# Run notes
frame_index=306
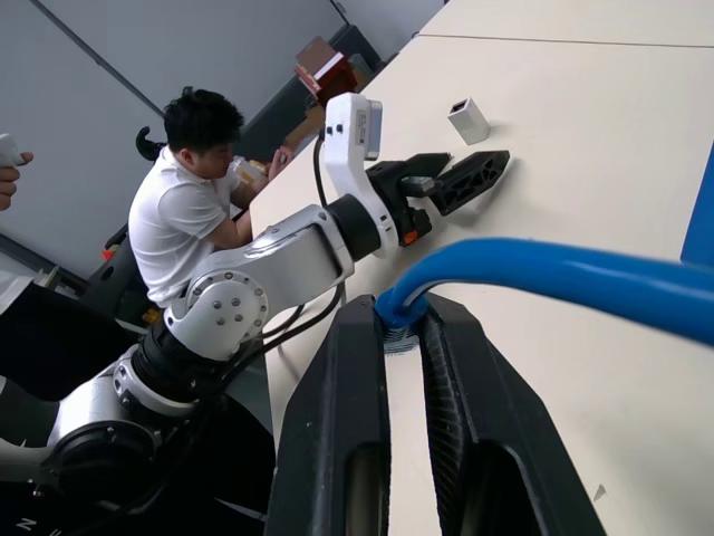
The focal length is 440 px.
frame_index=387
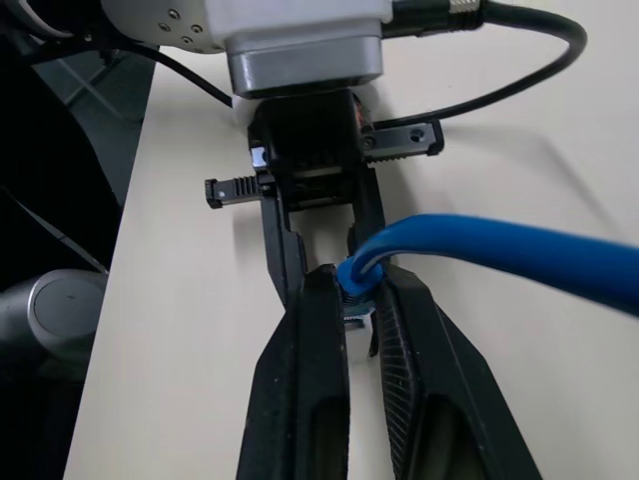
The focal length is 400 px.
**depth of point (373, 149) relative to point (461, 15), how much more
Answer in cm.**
3.9 centimetres.

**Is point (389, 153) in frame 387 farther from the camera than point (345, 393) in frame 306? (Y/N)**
Y.

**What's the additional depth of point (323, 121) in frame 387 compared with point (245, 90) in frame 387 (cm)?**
4.6 centimetres.

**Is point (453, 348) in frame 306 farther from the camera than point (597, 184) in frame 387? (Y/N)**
N.

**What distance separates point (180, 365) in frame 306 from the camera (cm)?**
29.0 centimetres.

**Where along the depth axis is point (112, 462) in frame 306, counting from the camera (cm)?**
28.6 centimetres.

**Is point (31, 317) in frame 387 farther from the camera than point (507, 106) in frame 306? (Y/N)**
N.

